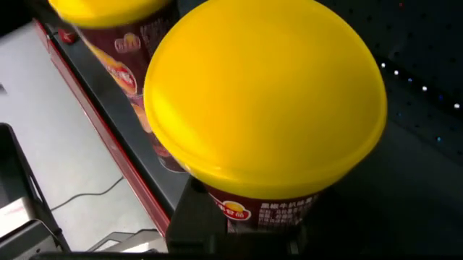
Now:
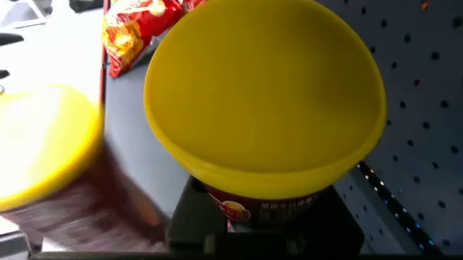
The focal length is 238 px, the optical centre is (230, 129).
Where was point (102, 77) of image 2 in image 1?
[55, 48]
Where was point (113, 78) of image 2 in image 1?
[69, 46]
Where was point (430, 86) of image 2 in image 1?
out of view
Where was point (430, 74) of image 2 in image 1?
out of view
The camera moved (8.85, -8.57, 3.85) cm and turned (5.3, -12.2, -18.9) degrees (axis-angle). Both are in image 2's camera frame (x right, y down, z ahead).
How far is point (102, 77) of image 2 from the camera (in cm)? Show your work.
Match in image 1: (55, 48)
Lens distortion: small
Without the rotation = (55, 48) rotated by (-5.3, 12.2, 18.9) degrees = (153, 42)
Parallax in x = 153 - 102 = 51 px
Pixels from centre = 153 - 230 = -77 px
Depth = (focal length * move right - pixels from centre * move ahead) / parallax = (238 * 8.85 - (-77) * 3.85) / 51 = (2106.3 - (-296.45)) / 51 = 2402.75 / 51 = 47.1 cm
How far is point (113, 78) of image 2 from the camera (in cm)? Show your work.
Match in image 1: (69, 46)
Lens distortion: small
Without the rotation = (69, 46) rotated by (-5.3, 12.2, 18.9) degrees = (164, 43)
Parallax in x = 164 - 113 = 51 px
Pixels from centre = 164 - 230 = -66 px
Depth = (focal length * move right - pixels from centre * move ahead) / parallax = (238 * 8.85 - (-66) * 3.85) / 51 = (2106.3 - (-254.1)) / 51 = 2360.4 / 51 = 46.3 cm
